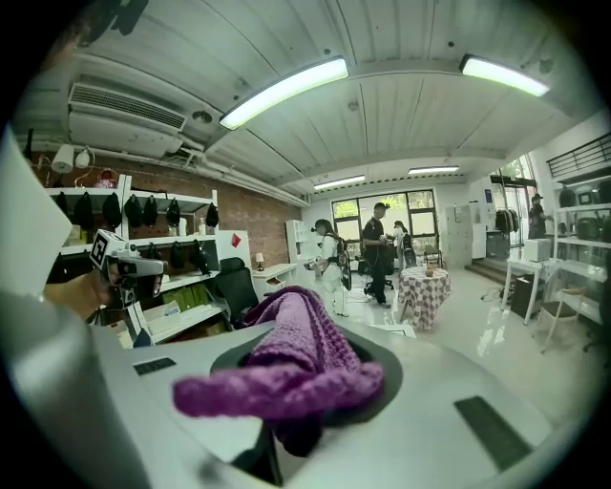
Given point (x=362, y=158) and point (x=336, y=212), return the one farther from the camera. point (x=336, y=212)
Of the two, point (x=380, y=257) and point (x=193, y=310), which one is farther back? point (x=380, y=257)
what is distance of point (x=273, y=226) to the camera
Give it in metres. about 3.97 m
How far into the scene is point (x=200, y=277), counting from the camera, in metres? about 1.41 m
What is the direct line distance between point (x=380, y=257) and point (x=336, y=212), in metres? about 3.44 m
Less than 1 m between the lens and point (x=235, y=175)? no
